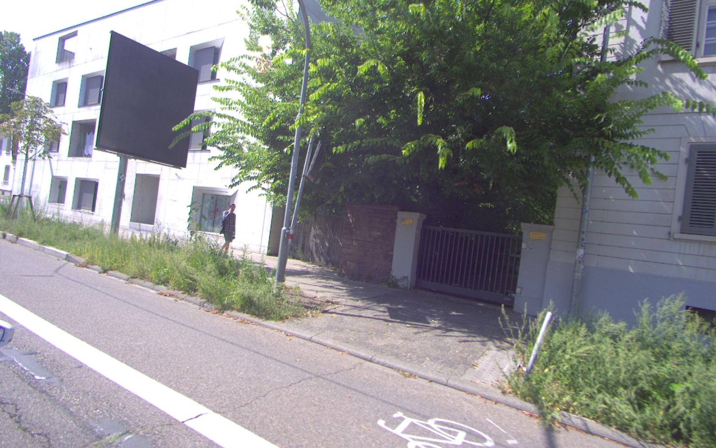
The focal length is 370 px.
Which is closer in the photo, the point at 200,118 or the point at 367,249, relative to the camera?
the point at 200,118

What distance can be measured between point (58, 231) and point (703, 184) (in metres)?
16.8

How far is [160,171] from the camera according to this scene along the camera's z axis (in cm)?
1944

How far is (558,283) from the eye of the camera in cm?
812

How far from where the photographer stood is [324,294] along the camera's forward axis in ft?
27.0

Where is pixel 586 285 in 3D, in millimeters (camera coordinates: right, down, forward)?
(4830, 1048, 7851)

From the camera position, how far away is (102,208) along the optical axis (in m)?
22.5

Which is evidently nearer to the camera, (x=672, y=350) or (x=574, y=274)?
(x=672, y=350)

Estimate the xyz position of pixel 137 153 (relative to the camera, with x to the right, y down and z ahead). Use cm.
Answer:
(-645, -224, 1066)

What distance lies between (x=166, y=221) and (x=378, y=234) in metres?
13.4

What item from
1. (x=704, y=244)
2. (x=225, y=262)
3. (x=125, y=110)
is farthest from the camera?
(x=125, y=110)

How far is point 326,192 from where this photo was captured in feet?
34.6

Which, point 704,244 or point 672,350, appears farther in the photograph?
point 704,244

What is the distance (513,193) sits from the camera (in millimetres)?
7744

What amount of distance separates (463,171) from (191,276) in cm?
591

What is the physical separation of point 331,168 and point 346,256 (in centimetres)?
283

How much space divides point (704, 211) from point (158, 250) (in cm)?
1190

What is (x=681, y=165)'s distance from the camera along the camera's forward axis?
7.19 metres

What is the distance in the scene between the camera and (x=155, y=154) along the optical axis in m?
11.0

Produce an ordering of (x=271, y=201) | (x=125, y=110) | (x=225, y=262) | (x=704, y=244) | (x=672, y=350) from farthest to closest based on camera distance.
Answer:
(x=271, y=201), (x=125, y=110), (x=225, y=262), (x=704, y=244), (x=672, y=350)

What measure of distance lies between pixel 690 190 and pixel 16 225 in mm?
17973

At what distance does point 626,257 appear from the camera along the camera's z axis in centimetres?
757

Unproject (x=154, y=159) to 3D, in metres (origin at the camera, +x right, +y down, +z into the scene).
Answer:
(-6.13, -2.13, 11.02)
